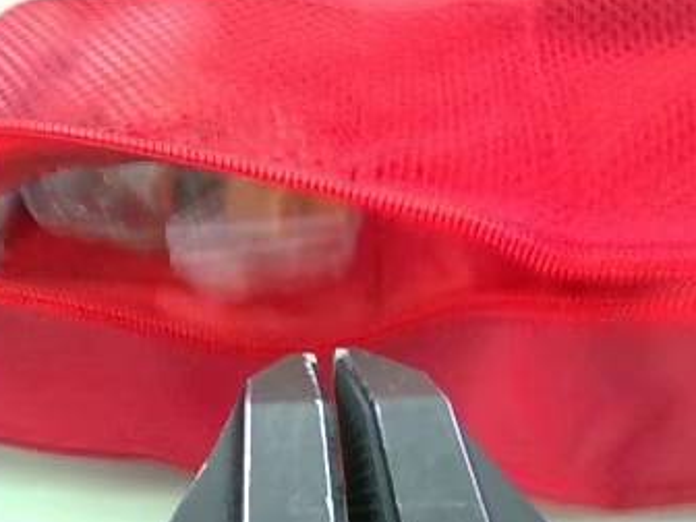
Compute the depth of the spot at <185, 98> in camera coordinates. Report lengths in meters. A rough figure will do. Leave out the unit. 0.17
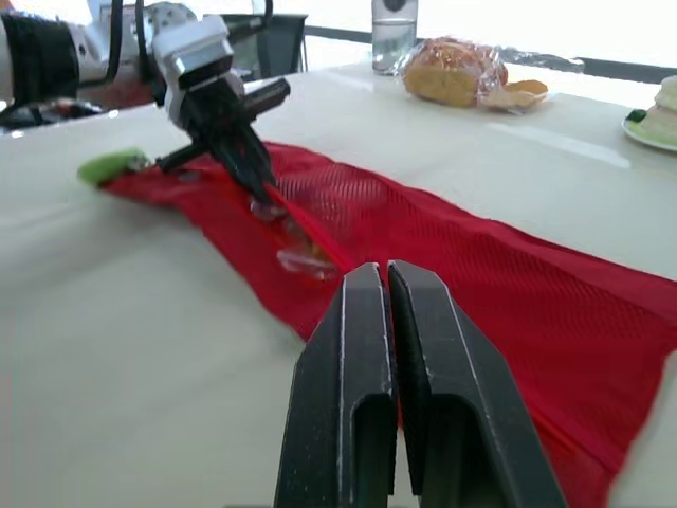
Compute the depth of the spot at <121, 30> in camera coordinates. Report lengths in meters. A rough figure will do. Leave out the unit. 0.32
